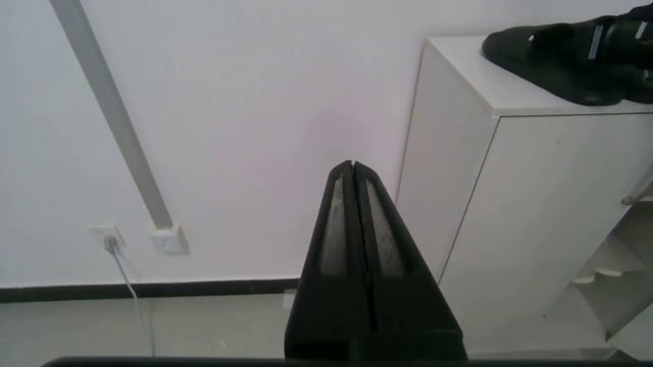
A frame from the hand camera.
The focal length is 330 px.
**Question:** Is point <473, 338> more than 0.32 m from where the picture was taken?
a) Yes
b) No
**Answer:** a

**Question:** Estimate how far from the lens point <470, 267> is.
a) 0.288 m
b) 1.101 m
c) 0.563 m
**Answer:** c

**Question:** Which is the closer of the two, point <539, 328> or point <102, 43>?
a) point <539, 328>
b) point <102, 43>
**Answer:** b

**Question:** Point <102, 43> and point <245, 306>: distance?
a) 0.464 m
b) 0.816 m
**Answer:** b

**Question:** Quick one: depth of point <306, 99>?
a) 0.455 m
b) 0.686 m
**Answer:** b

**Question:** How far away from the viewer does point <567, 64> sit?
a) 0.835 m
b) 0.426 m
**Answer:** b

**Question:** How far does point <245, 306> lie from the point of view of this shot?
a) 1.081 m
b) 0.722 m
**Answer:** a

